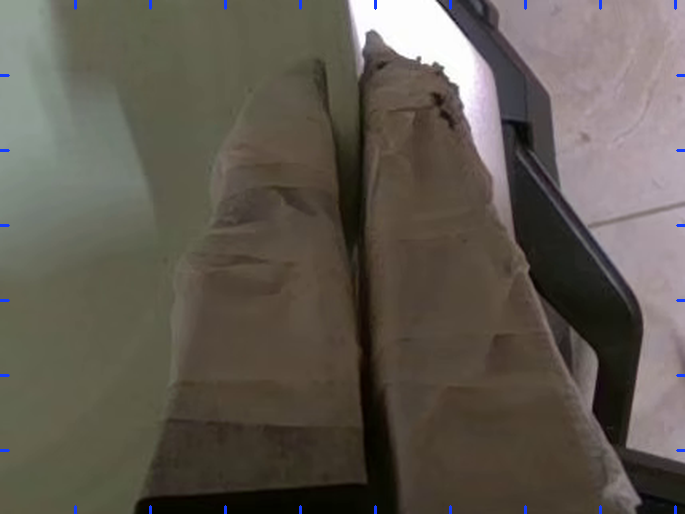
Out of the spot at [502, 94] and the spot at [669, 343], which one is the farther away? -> The spot at [669, 343] is more distant.
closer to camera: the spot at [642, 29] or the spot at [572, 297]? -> The nearer one is the spot at [572, 297].
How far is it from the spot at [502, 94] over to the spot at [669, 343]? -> Roughly 283 mm.
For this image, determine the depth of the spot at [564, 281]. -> 478 mm from the camera.
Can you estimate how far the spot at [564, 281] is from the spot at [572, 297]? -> Looks like 8 mm.
